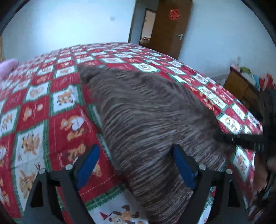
Prompt: Please report the distance between the lens and the spot at pixel [111, 186]. No need to be exact.
Response: 10 centimetres.

Prompt: Which is the more faraway one, the spot at pixel [189, 136] or the spot at pixel [114, 54]?
Response: The spot at pixel [114, 54].

Prompt: depth of the spot at pixel [209, 104]
No need to be exact.
Response: 27 centimetres.

Prompt: From this vantage point, how far off is the spot at pixel [146, 207]? No need to be exact.
Response: 8 centimetres.

